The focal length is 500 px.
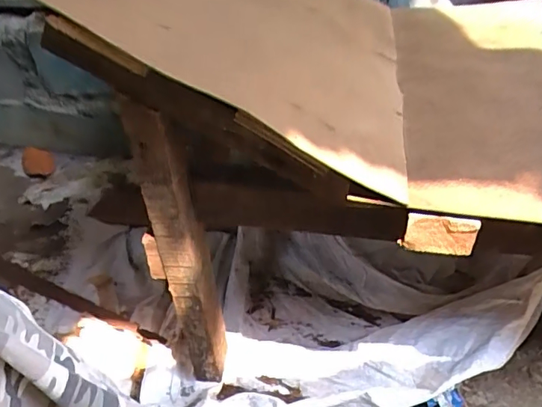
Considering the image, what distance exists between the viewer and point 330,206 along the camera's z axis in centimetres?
50.6

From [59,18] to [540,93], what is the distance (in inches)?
21.84

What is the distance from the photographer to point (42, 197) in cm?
115.4

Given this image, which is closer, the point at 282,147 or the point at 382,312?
the point at 282,147

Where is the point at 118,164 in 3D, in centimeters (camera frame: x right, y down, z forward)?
(-36.2, -9.3, 119.7)

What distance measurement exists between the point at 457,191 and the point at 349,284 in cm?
36.5

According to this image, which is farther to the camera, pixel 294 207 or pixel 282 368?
pixel 282 368

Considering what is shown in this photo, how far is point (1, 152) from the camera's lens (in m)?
1.316

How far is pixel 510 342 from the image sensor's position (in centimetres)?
67.2

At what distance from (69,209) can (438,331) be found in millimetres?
804

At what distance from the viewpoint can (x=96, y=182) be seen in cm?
118.8

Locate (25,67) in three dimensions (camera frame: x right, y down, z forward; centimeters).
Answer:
(-57.5, -31.8, 118.0)

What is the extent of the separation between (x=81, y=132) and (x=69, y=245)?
0.369 m

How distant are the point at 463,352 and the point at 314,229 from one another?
28.9 centimetres

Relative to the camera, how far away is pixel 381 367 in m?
0.685

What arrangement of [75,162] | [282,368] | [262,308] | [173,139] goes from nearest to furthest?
1. [173,139]
2. [282,368]
3. [262,308]
4. [75,162]

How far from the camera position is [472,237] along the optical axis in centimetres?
46.3

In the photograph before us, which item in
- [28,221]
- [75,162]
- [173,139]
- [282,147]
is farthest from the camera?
[75,162]

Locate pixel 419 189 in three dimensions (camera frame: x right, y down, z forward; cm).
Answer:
(14.0, -1.3, 47.7)

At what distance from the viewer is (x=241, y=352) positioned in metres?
0.760

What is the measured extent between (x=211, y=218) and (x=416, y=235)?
23.9 centimetres

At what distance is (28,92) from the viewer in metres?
1.229

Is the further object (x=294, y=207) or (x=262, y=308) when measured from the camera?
(x=262, y=308)
